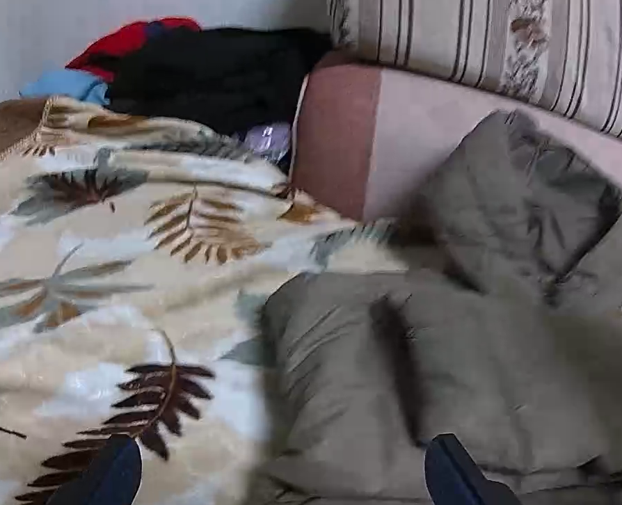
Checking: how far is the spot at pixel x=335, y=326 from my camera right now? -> 10.3 in
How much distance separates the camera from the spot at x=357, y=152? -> 20.8 in
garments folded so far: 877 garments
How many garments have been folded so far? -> So far, 877 garments have been folded.
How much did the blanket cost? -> I can't tell the blanket's price from a photo.
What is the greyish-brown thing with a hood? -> It looks like a folded hooded jacket.
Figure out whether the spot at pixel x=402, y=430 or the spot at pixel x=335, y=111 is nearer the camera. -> the spot at pixel x=402, y=430
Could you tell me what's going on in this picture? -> A greyish-brown hooded garment lies on a leaf-patterned blanket, with a pink padded piece and a striped cushion behind it and a pile of dark, red and blue fabric at the back left.
